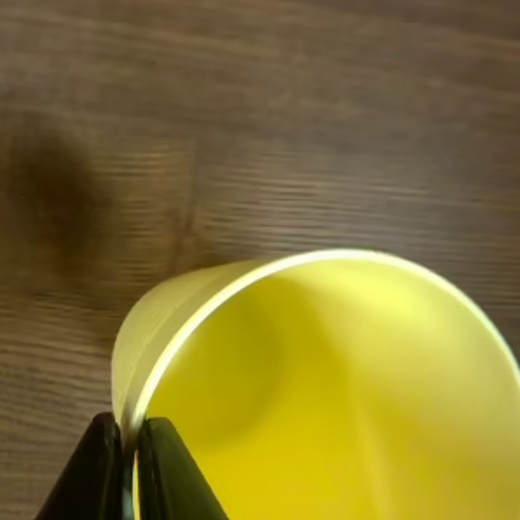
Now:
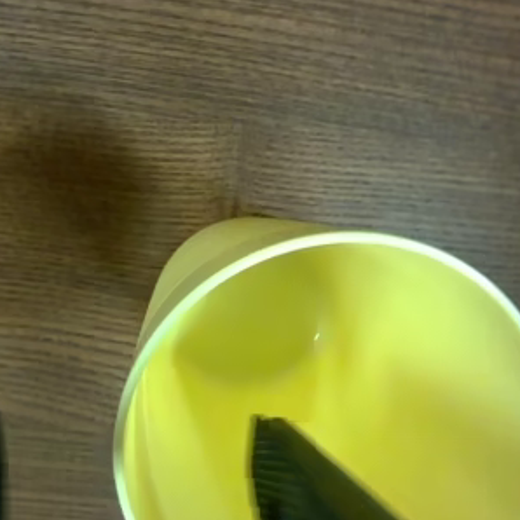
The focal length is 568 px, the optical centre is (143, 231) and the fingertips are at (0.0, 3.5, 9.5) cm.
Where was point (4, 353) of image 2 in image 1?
out of view
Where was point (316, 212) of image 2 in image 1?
[265, 223]
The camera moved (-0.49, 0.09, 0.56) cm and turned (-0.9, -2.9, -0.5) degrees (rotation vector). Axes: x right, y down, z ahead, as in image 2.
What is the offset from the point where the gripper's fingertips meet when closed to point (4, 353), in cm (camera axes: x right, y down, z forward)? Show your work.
Match in image 1: out of view, so can't triangulate
Depth ≈ 18.0 cm
Right of the camera = (x − centre x) × depth / focal length = (4 − 143) × 18.0 / 568 = -4.4 cm
Down from the camera = (y − centre y) × depth / focal length = (353 − 231) × 18.0 / 568 = 3.9 cm
Offset = (right, down, depth) − fingertips = (-4.4, 3.9, 18.0) − (0.0, 3.5, 9.5) = (-4.4, 0.4, 8.5) cm
Between the fingers? no
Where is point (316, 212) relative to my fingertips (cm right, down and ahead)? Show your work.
Match in image 1: (265, 223)
Lens distortion: small
With the camera's turn undone = (265, 223) rotated by (0.9, 2.9, 0.5) degrees = (296, 215)
Disparity in x = 296 − 316 = -20 px
Pixels from centre = 296 − 143 = 153 px
Depth = (focal length × move right − pixels from centre × move ahead) / disparity = (568 × (-0.49) − 153 × 0.56) / (-20) = (-278.32 − 85.68) / (-20) = -364 / (-20) = 18.2 cm
Right of the camera = (x − centre x) × depth / focal length = (316 − 143) × 18.2 / 568 = 5.5 cm
Down from the camera = (y − centre y) × depth / focal length = (212 − 231) × 18.2 / 568 = -0.6 cm
Offset = (right, down, depth) − fingertips = (5.5, -0.6, 18.2) − (0.0, 3.5, 9.5) = (5.5, -4.1, 8.7) cm
Between the fingers? no
